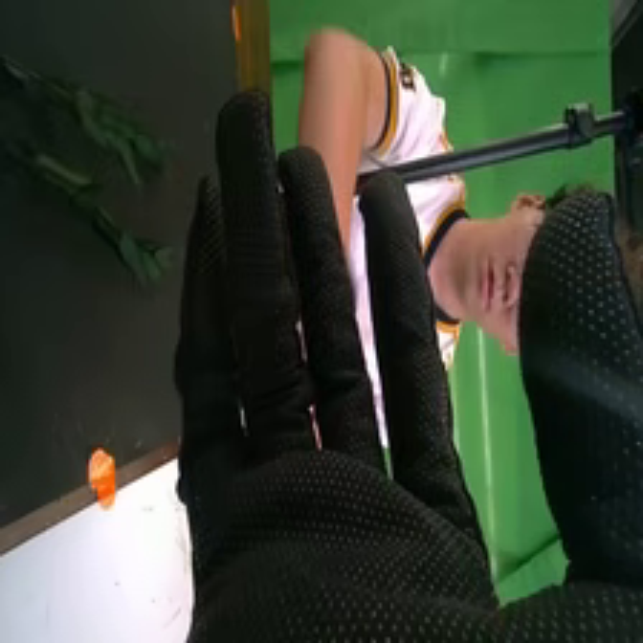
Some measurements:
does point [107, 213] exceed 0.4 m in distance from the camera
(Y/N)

N.

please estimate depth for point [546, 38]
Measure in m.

Roughly 1.459 m.

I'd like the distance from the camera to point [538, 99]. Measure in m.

Roughly 1.463 m.

